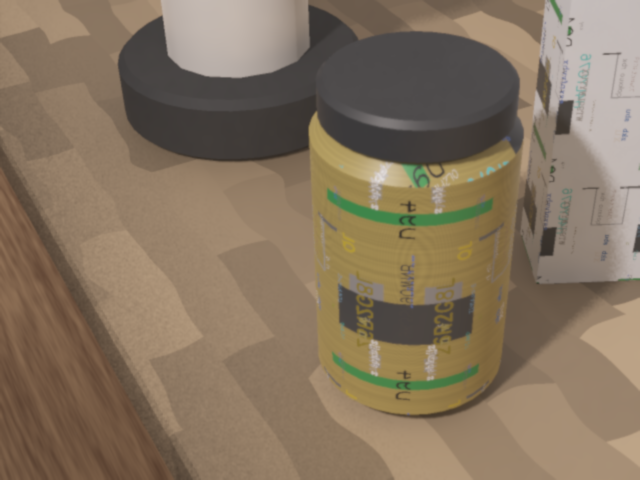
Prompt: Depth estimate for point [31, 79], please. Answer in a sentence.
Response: Along the camera's viewing axis, point [31, 79] is 586 millimetres out.

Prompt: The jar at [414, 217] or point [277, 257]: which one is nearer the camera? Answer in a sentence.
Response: In this photo, of the jar at [414, 217] and point [277, 257], the one closer to the camera is the jar at [414, 217].

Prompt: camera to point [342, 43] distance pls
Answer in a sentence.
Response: The image puts point [342, 43] at a depth of 533 millimetres.

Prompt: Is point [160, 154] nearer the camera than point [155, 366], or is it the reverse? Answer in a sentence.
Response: The nearer to the camera, of point [160, 154] and point [155, 366], is point [155, 366].

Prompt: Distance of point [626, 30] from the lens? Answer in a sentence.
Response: The camera sees point [626, 30] at a depth of 356 millimetres.

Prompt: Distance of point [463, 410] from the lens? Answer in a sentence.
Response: Relative to the camera, point [463, 410] sits at a depth of 369 millimetres.

